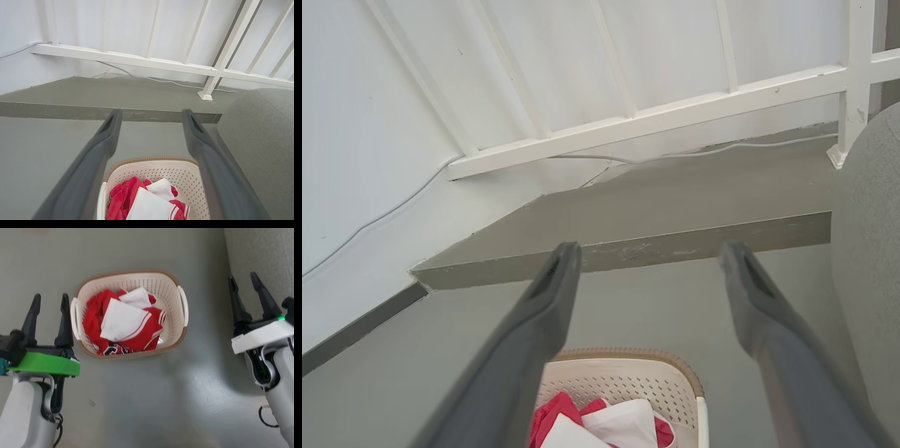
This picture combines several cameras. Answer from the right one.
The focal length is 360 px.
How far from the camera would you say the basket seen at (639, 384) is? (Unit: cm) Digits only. 43.0
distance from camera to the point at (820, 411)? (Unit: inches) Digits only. 2.2
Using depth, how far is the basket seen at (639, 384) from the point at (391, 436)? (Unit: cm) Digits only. 48.3
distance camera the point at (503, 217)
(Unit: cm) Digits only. 96.7
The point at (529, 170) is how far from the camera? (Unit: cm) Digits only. 95.3
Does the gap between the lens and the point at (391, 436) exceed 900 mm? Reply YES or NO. NO
